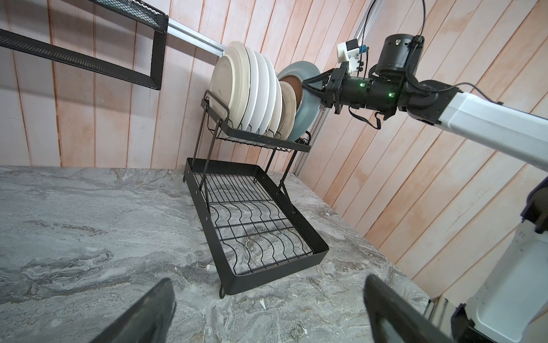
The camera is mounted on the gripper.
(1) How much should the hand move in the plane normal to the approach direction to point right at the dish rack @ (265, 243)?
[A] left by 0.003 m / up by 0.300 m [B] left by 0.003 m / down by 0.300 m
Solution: B
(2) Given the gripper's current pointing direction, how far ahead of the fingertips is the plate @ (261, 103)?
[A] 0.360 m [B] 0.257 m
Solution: A
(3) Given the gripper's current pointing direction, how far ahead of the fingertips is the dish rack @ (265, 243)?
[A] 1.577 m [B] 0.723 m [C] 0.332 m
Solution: C
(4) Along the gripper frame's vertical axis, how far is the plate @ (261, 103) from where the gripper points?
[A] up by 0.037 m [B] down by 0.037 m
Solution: A
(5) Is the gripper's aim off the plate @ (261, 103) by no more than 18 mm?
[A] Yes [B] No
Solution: B
